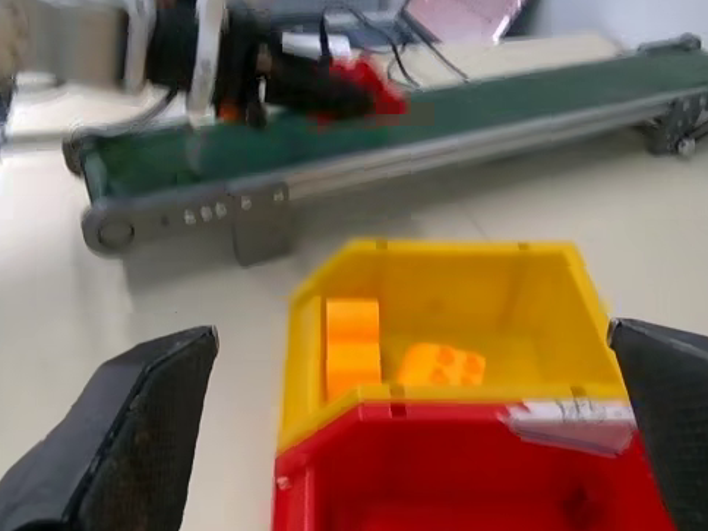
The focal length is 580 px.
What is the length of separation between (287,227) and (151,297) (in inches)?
4.35

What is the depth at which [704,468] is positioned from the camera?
0.073 metres

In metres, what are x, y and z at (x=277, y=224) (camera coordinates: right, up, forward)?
(-0.057, 0.030, 0.432)

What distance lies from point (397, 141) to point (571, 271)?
18.8cm

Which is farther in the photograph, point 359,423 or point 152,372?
point 359,423

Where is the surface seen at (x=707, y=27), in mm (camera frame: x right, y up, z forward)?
(429, 289, 706)

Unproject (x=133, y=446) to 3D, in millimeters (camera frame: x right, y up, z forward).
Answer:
(-25, -21, 65)

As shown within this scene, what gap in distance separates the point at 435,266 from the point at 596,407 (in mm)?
129

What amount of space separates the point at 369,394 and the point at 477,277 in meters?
0.137

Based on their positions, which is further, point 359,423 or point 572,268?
point 572,268

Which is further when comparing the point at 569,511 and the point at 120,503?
the point at 569,511

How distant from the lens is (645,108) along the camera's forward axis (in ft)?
1.905

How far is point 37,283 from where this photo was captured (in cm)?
42.0

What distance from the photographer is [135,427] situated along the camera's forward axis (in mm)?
65

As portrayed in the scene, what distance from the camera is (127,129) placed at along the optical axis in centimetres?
46.0

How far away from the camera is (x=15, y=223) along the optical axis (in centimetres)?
47.0

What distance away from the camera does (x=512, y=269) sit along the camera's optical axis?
0.360 meters

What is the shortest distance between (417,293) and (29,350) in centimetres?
25.3

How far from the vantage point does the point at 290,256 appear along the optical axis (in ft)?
1.491

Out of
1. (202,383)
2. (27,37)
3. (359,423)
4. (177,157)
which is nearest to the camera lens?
(202,383)

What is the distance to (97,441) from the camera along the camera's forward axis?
0.061 m

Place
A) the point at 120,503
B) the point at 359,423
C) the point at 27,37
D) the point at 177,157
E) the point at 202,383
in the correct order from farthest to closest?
the point at 177,157 > the point at 27,37 > the point at 359,423 > the point at 202,383 > the point at 120,503

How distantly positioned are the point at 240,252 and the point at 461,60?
0.477 metres
